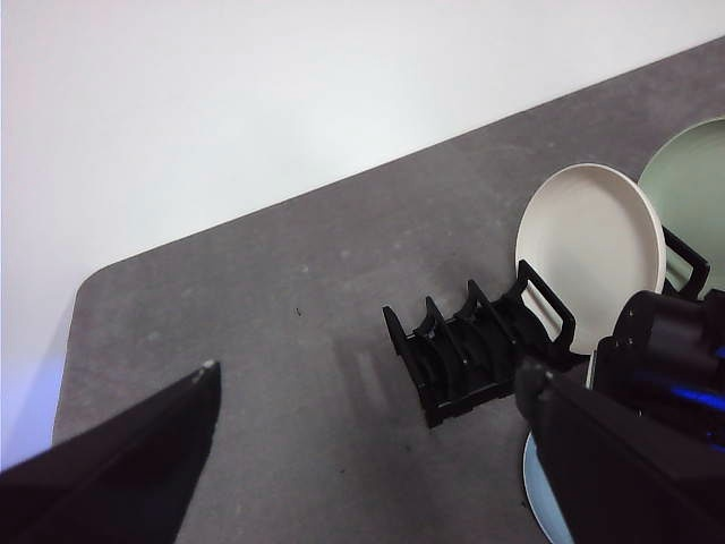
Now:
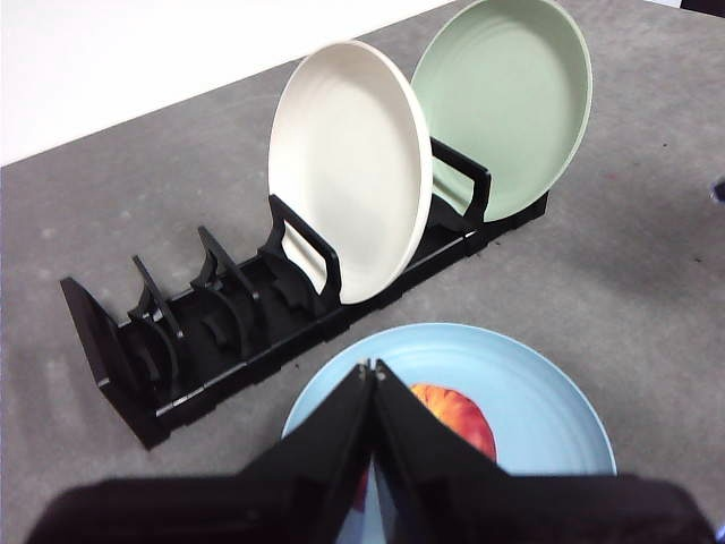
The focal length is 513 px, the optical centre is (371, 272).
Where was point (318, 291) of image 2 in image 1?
[552, 339]
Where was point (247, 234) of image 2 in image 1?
[489, 276]
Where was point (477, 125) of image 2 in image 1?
[702, 216]
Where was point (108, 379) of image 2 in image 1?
[425, 384]
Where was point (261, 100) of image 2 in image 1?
[496, 151]
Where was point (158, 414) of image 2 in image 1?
[439, 406]
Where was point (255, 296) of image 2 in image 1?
[514, 343]
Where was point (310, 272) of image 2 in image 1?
[545, 322]
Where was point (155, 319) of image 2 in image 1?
[430, 337]
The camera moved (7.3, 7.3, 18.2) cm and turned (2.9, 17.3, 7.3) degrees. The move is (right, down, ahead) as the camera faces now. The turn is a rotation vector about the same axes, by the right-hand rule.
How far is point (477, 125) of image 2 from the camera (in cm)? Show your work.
Match in image 1: (702, 216)
Lens distortion: small
With the camera's turn undone = (702, 216) rotated by (-2.9, -17.3, -7.3) degrees = (506, 221)
Disparity in y = 221 − 125 = 96 px
Pixels from centre = 221 − 272 = -51 px
Depth = (focal length × move down − pixels from centre × move ahead) / disparity = (513 × 7.3 − (-51) × 18.2) / 96 = (3744.9 − (-928.2)) / 96 = 4673.1 / 96 = 48.7 cm
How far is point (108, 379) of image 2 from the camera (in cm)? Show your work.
Match in image 1: (425, 384)
Lens distortion: small
With the camera's turn undone = (425, 384) rotated by (-2.9, -17.3, -7.3) degrees = (285, 415)
Disparity in x = 285 − 108 = 177 px
Pixels from centre = 285 − 371 = -86 px
Depth = (focal length × move right − pixels from centre × move ahead) / disparity = (513 × 7.3 − (-86) × 18.2) / 177 = (3744.9 − (-1565.2)) / 177 = 5310.1 / 177 = 30.0 cm
